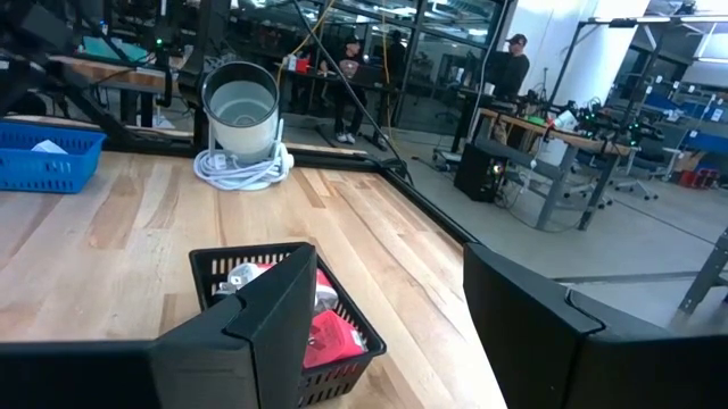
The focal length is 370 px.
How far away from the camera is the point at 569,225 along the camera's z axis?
3.208 metres

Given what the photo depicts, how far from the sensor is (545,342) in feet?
0.216

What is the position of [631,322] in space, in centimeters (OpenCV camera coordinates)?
(4.5, 1.9, 6.1)

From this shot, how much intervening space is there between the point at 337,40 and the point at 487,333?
163.28 inches

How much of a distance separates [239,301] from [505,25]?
448.5 centimetres

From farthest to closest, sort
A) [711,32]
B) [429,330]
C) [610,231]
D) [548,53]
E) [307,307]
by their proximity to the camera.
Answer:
1. [711,32]
2. [548,53]
3. [610,231]
4. [429,330]
5. [307,307]

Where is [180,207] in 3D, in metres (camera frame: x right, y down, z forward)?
(-0.250, 0.004, 0.504)

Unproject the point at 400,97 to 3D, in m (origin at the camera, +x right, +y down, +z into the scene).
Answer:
(0.436, -1.233, 4.240)

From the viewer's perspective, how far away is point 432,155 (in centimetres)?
435.8

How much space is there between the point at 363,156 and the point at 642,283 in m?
2.519

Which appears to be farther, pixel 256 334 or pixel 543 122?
pixel 543 122

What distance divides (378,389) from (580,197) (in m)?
3.624

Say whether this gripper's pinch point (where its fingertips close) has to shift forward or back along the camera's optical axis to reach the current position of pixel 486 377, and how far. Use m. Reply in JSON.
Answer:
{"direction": "forward", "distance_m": 0.220}

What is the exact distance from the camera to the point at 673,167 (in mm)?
4462

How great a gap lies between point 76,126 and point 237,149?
0.319 metres

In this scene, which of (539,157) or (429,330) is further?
(539,157)

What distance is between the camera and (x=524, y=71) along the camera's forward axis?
3.341 meters

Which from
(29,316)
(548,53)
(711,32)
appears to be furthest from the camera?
(711,32)

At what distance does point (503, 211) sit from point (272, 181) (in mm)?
2933

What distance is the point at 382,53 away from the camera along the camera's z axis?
3851 millimetres

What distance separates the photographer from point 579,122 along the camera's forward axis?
2.992m

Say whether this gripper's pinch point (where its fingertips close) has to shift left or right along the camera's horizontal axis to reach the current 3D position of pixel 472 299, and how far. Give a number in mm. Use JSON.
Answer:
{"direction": "right", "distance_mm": 18}

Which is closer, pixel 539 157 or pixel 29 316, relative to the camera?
pixel 29 316

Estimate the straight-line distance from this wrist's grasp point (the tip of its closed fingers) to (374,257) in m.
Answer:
0.382

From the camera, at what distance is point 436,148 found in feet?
14.209

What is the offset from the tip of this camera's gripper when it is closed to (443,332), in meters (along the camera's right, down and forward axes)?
(0.071, 0.111, 0.266)

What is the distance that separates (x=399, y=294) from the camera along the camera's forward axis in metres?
0.421
